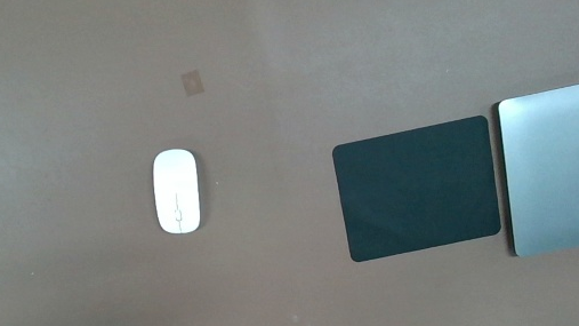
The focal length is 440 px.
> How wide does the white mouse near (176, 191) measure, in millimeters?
Approx. 61 millimeters
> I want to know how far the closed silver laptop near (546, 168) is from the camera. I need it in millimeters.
Approx. 587 millimeters
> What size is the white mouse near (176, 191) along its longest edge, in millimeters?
Approx. 114 millimeters
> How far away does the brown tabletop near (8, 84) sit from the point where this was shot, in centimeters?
Approx. 59.1 centimeters
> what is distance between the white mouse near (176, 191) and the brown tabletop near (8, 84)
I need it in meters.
Approx. 0.269 meters
